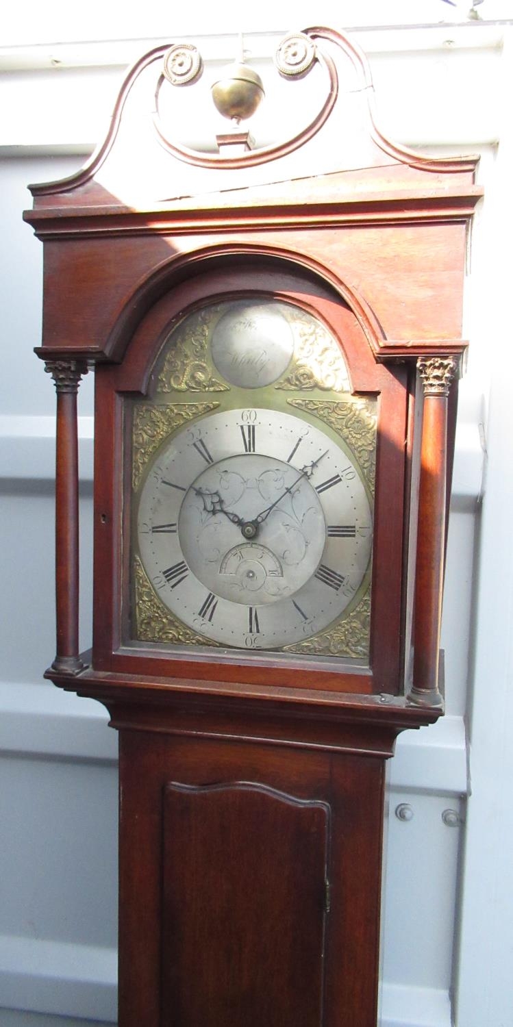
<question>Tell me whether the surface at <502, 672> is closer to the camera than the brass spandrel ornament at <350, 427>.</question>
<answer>No.</answer>
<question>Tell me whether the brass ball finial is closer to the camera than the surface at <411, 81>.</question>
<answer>Yes.</answer>
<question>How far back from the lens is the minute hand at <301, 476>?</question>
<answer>It's about 1.48 m away.</answer>
